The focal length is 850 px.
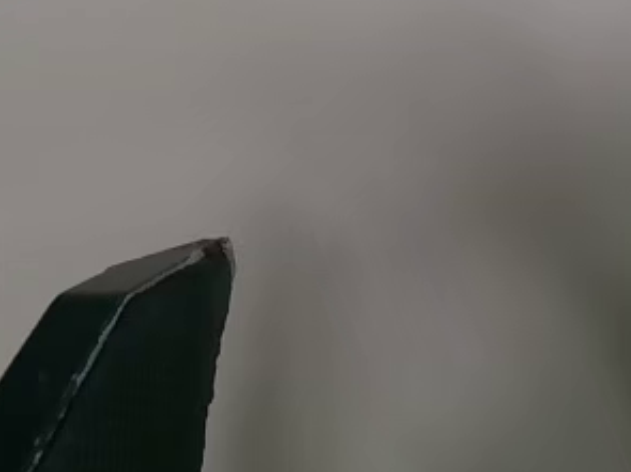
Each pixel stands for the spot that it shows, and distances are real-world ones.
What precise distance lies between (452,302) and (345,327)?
0.66 inches

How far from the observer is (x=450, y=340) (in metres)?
0.124

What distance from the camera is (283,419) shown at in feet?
0.385

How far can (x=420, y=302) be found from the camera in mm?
128

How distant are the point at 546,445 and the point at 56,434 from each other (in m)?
0.072

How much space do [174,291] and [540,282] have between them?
6.3cm

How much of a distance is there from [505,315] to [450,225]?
0.70 inches

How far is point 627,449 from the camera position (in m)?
0.114

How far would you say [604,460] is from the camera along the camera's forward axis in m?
0.114

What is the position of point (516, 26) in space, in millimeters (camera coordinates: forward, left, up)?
(157, -38, 40)

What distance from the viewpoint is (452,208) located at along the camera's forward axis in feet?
0.448

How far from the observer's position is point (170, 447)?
8.4 cm

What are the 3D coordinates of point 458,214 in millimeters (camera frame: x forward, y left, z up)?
(136, -23, 3)

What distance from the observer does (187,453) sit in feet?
0.288

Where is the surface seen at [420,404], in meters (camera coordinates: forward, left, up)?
(0.120, -0.015, -0.024)

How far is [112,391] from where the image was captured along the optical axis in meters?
0.074
